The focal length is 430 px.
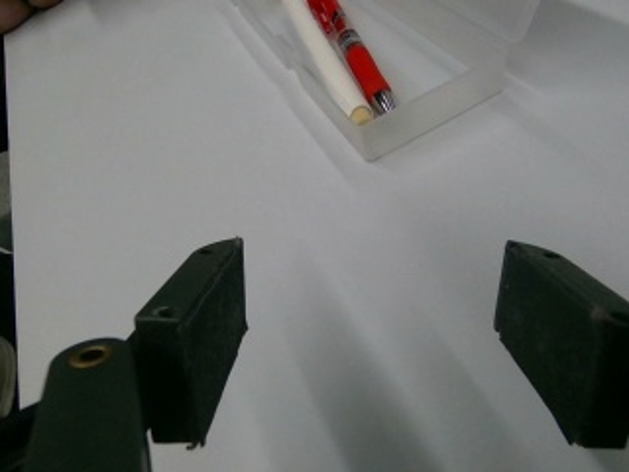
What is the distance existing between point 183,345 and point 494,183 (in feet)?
0.421

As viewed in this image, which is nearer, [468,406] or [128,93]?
[468,406]

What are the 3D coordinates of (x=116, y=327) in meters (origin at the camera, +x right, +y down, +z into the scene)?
(-0.076, 0.035, 0.167)

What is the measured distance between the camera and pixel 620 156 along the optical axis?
0.147 meters

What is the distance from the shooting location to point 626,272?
123 millimetres

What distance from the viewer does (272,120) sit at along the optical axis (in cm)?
21.4

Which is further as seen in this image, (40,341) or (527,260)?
(40,341)

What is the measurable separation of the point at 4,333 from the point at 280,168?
0.272 metres

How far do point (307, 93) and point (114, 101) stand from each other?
133mm

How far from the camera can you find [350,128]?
17.9cm

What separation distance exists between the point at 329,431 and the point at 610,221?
11.1 cm

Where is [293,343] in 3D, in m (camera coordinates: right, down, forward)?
(-0.007, 0.035, 0.142)

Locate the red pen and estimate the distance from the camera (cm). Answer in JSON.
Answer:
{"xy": [352, 50], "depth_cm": 20.9}

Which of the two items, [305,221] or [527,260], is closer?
[527,260]

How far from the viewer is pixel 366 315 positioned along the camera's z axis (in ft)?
0.458

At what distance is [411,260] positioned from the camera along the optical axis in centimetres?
14.7

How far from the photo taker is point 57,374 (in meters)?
0.063

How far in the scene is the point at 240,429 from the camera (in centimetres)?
13.0
